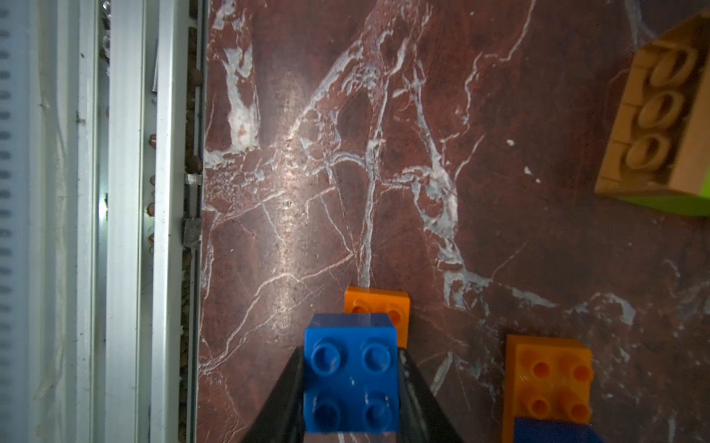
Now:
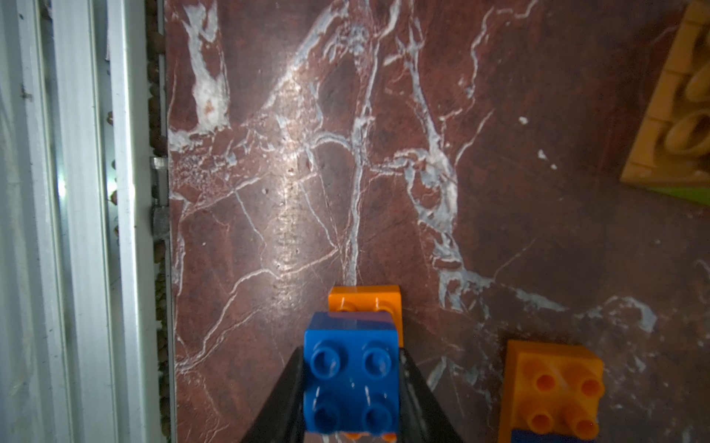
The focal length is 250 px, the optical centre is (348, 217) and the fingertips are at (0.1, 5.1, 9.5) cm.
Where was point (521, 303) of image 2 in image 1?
[517, 300]
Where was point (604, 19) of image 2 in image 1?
[571, 63]
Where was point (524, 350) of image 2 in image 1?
[522, 342]
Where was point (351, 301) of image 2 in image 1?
[364, 300]
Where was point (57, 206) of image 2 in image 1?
[97, 218]
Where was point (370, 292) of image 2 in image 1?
[381, 293]
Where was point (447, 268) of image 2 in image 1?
[450, 270]
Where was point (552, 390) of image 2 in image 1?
[547, 377]
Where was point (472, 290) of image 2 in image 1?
[473, 289]
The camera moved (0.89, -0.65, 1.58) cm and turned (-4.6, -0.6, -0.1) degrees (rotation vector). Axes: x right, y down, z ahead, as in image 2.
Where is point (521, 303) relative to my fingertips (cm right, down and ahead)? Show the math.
Same point in image 1: (517, 300)
Lens distortion: small
Without the rotation = (517, 300) rotated by (4.6, 0.6, 0.1) degrees = (517, 279)
Shift in y = 279 - 303 = -24 px
Pixels from centre = 279 - 217 = 62 px
Depth = (focal length * move down - pixels from centre * move ahead) / shift = (250 * (-0.65) - 62 * 1.58) / (-24) = (-162.5 - 97.96) / (-24) = -260.46 / (-24) = 10.9 cm
Right of the camera: about 7.6 cm
Down from the camera: about 3.5 cm
Offset = (right, down, depth) - fingertips = (7.6, 3.5, 10.9) - (0.1, 5.1, 9.5) = (7.5, -1.6, 1.4) cm
If I closed now, would that point be between the fingertips? no
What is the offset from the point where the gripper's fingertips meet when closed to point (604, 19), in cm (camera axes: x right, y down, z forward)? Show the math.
Same point in image 1: (571, 63)
Lens distortion: small, but non-square pixels can throw off triangulation
Depth by eye: about 9.5 cm
Right of the camera: about 9.8 cm
Down from the camera: about -7.0 cm
Offset = (right, down, depth) - fingertips = (9.8, -7.0, 9.5) - (0.1, 5.1, 9.5) = (9.7, -12.1, 0.0) cm
If I closed now, would that point be between the fingertips? no
